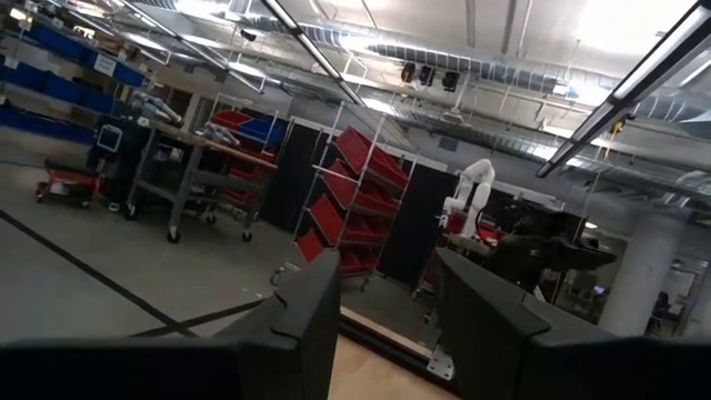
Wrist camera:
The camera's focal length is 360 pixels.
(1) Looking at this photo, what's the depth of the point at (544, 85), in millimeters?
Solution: 3138 mm
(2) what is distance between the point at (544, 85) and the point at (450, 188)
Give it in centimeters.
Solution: 136.2 cm
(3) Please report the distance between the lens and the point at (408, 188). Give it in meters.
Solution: 4.066 m
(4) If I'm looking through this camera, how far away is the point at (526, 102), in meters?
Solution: 3.752 m
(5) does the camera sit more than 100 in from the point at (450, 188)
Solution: Yes
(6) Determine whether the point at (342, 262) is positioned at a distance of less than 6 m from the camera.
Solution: Yes
